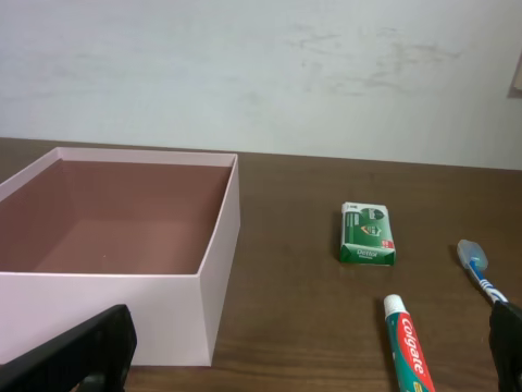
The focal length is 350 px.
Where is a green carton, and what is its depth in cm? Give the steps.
Position in the image: (368, 248)
Edges: (342, 233), (391, 234)
Apparent size = sqrt((391 - 342)**2 + (234 - 233)**2) = 49 px
True size ~ 5.3 cm
Distance from the camera = focal length * true size / apparent size = 350 * 5.3 / 49 = 37.9 cm
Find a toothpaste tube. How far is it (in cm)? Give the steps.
Position in the image: (409, 360)
Edges: (392, 349), (418, 341)
Apparent size = sqrt((418 - 392)**2 + (349 - 341)**2) = 27 px
True size ~ 2.1 cm
Distance from the camera = focal length * true size / apparent size = 350 * 2.1 / 27 = 27.2 cm
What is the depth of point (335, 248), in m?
0.400
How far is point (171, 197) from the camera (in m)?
0.403
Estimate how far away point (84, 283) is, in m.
0.209
